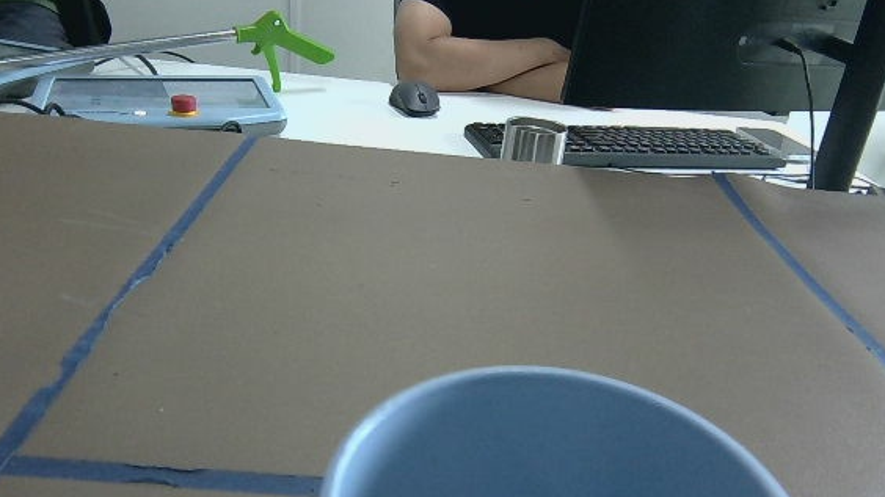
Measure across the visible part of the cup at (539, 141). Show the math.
Actual size ≈ 5.5 cm
Opposite edges: (504, 136), (563, 145)
Size in the image = sqrt((563 - 504)^2 + (145 - 136)^2) = 60 px
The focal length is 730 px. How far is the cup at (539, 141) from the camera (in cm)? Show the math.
Depth = focal length * actual size / size in the image = 730 * 5.5 / 60 = 66.9 cm
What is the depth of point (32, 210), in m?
0.445
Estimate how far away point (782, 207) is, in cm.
58.9
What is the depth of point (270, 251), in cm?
42.8
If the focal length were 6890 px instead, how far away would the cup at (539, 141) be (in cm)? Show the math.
Depth = focal length * actual size / size in the image = 6890 * 5.5 / 60 = 631.6 cm
